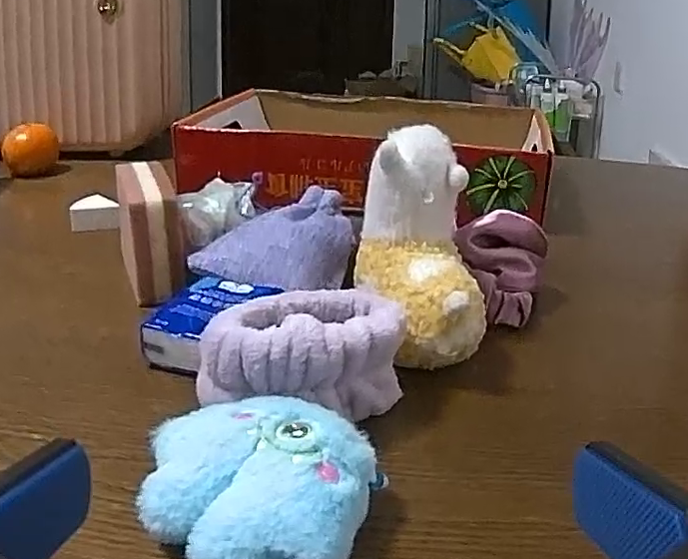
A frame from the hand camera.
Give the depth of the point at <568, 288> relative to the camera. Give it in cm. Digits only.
51.1
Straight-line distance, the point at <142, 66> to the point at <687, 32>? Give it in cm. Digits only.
126.6
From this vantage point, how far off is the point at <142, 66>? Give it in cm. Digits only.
78.3
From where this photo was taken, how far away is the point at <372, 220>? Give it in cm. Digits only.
42.3
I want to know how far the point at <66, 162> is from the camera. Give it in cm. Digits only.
80.4
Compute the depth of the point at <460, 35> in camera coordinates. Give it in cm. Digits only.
299.7
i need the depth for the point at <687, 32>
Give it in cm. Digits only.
148.8
